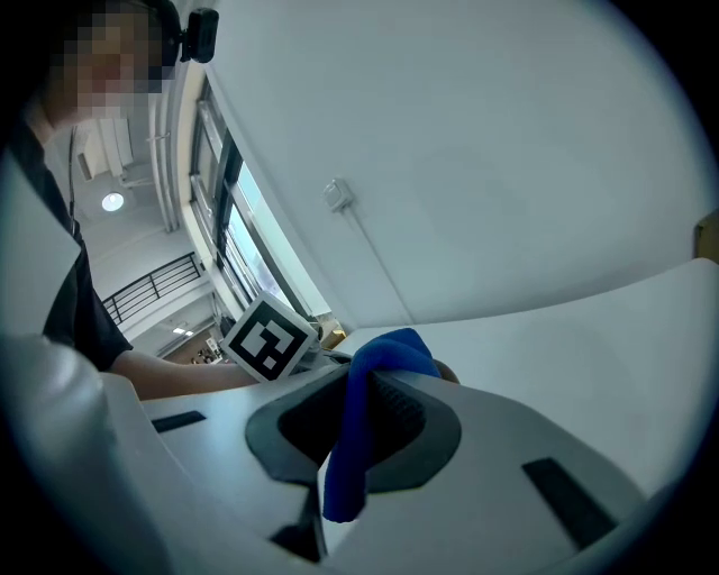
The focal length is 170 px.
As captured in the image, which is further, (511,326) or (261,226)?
(261,226)

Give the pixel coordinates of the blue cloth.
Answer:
(387, 350)

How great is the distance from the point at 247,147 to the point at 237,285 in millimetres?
2877

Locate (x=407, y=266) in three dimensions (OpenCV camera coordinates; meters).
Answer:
(0.155, -0.045, 0.517)

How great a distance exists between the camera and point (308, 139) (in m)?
0.482

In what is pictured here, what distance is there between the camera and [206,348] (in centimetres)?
323.8

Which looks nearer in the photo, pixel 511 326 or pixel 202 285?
pixel 511 326

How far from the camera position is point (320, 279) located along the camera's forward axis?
0.764m

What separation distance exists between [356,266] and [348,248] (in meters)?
0.073

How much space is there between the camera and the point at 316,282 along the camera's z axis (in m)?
0.787

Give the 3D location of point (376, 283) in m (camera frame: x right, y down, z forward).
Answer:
(0.070, 0.009, 0.611)

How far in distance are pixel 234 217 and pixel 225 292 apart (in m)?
2.254

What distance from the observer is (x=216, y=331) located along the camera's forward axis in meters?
3.640

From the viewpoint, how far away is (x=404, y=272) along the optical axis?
52.9cm

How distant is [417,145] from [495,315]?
1.664 feet

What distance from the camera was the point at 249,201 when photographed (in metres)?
1.472

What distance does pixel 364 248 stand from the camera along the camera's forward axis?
0.575 meters

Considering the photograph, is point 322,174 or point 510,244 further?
point 322,174
